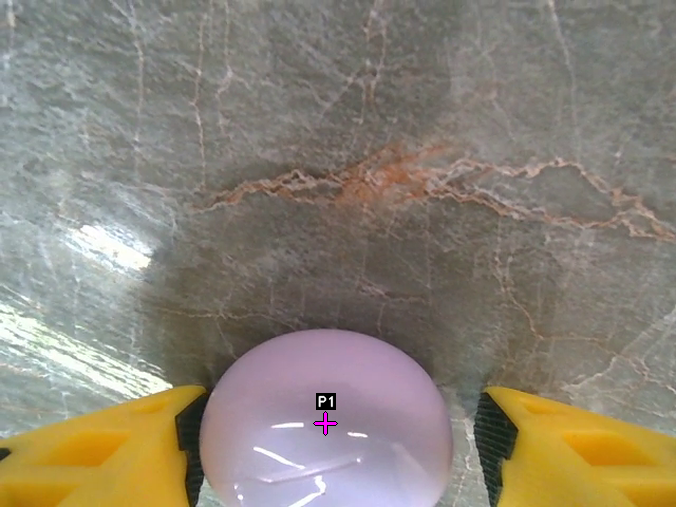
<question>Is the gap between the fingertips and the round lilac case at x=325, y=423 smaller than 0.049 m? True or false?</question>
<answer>true</answer>
